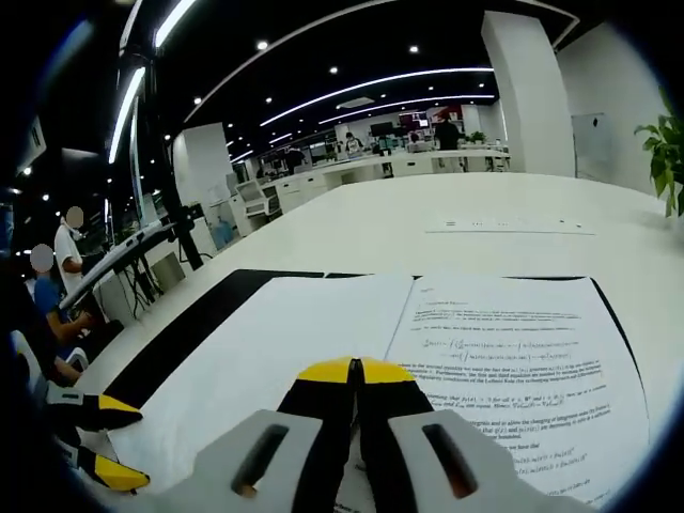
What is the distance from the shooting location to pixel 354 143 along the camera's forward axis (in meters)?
5.128

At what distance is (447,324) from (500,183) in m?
0.593

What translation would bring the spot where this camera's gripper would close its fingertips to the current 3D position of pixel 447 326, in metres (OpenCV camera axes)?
(0.061, -0.018, 0.013)

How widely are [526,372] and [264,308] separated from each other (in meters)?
0.234

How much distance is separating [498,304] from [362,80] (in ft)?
17.675

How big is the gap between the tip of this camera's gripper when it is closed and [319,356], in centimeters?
3.3

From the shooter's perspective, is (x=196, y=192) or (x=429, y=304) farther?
(x=196, y=192)

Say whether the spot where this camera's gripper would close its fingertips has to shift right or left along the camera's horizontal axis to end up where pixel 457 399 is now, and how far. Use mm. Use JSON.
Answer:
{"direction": "right", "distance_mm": 51}

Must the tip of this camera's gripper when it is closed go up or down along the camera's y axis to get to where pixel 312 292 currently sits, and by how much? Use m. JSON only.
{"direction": "up", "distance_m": 0.031}

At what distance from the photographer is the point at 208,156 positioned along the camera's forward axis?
353.4cm

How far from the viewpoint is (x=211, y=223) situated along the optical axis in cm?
356.1

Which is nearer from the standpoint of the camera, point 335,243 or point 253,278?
point 253,278

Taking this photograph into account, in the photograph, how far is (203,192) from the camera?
351.8cm

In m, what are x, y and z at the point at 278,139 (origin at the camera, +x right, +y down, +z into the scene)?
(-1.934, -3.278, 5.173)

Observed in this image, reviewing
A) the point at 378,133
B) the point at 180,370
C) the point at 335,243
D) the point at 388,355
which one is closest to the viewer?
the point at 388,355

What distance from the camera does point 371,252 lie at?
290mm

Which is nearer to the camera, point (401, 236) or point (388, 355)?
point (388, 355)

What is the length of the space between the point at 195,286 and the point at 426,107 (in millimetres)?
6881

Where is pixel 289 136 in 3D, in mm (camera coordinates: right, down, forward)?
(-1642, -3350, 5180)

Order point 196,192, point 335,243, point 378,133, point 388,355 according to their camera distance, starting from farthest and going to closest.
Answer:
point 378,133
point 196,192
point 335,243
point 388,355

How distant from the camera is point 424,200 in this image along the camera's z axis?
1.537 feet

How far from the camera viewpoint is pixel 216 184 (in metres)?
3.718

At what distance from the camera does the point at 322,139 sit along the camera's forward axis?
5254 mm

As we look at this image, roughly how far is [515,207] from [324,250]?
358 millimetres

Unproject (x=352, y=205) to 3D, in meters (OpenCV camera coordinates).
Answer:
(0.003, -0.142, 0.555)

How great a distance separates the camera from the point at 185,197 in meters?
3.516

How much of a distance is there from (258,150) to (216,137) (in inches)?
64.54
